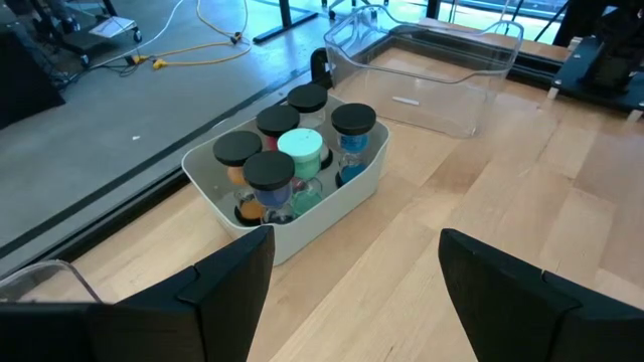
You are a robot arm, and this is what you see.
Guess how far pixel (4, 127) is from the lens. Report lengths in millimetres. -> approximately 2094 millimetres
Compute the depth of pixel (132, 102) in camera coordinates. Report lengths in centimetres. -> approximately 223.3 centimetres
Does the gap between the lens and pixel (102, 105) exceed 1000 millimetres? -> yes
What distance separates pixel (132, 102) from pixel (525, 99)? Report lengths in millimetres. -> approximately 2421 millimetres
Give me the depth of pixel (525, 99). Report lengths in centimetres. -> approximately 51.8 centimetres
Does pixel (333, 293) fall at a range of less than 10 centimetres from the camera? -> no
